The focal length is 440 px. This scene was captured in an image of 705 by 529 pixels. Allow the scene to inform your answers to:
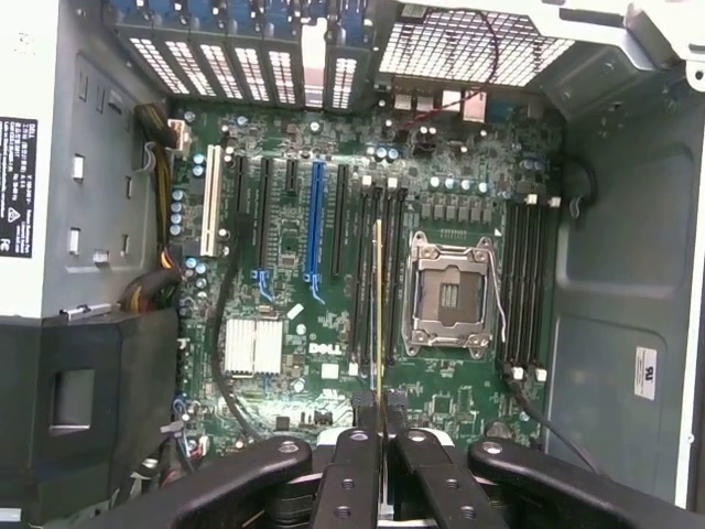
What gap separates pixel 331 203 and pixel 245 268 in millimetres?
87

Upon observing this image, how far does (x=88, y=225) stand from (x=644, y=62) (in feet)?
1.05

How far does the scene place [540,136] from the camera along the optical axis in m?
0.37

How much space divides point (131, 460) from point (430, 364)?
0.23 meters

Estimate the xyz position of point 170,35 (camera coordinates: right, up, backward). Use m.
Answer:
(-0.104, 0.134, -0.246)

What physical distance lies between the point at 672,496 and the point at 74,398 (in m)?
0.32

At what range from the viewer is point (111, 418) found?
23.2 cm

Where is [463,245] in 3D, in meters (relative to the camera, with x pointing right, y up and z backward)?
(0.094, 0.021, -0.364)

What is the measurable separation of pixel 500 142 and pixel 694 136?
0.493 feet

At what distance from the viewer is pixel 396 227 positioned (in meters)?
0.36

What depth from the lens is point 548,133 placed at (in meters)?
0.37

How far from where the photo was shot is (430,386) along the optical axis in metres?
0.36

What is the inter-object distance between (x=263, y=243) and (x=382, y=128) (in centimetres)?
13.6

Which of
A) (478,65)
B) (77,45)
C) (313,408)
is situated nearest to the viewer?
(77,45)

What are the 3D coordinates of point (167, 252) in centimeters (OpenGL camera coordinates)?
(-13.5, 1.3, -31.8)

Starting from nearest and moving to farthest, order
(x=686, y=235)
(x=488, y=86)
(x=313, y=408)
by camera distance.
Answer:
(x=686, y=235) < (x=488, y=86) < (x=313, y=408)

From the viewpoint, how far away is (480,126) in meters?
0.36

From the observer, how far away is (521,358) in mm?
366

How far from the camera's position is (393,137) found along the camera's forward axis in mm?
358

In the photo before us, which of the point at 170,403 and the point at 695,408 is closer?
the point at 695,408

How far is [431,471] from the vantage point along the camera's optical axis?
90 millimetres

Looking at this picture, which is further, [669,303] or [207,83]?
[207,83]

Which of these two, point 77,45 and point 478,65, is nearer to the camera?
point 77,45
